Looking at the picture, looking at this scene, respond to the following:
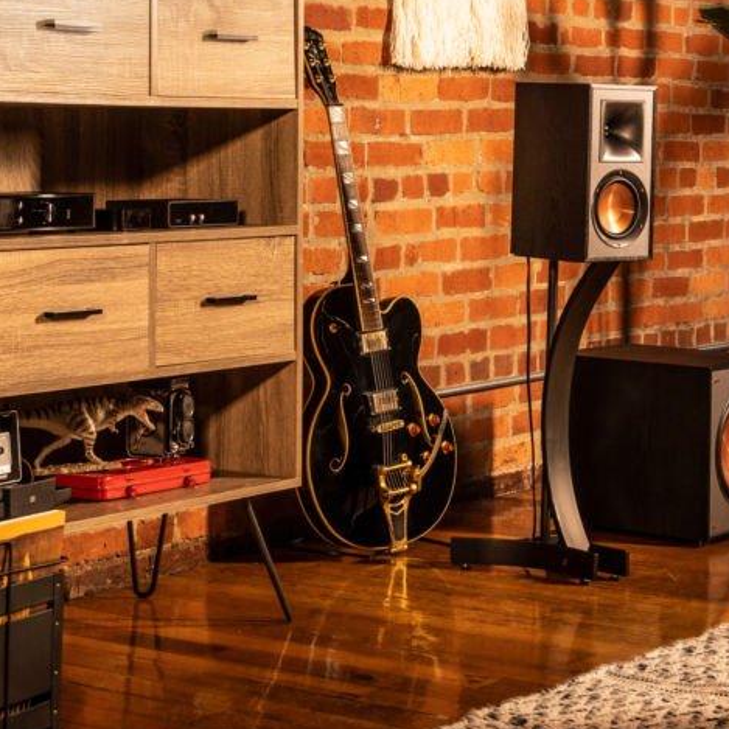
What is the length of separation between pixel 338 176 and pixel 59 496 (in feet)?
4.28

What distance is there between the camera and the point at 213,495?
362cm

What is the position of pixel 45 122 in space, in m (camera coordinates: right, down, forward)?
(-0.59, -0.45, 3.87)

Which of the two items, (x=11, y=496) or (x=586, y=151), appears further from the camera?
(x=586, y=151)

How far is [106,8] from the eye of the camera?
3.32 metres

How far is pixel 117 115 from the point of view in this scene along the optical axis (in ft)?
13.1

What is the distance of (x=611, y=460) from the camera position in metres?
4.71

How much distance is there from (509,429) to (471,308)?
14.7 inches

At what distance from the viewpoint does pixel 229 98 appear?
360 centimetres

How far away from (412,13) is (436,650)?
1.73 meters

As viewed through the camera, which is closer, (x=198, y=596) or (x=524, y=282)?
(x=198, y=596)

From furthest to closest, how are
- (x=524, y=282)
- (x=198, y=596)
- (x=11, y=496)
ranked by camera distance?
(x=524, y=282) > (x=198, y=596) > (x=11, y=496)

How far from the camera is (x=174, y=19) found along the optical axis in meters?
3.47

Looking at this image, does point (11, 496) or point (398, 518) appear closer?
point (11, 496)

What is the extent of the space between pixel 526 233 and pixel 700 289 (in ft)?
5.80

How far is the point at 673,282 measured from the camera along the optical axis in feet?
19.3

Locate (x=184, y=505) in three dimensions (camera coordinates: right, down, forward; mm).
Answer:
(-303, 236, 3556)

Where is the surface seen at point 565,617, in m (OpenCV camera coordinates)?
(0.37, 0.46, 3.89)

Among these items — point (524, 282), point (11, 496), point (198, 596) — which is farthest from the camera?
point (524, 282)

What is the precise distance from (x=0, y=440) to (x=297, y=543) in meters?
1.12

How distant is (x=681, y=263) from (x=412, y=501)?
1.67 metres

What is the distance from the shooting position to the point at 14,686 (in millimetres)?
3034

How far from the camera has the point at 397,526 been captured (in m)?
4.44
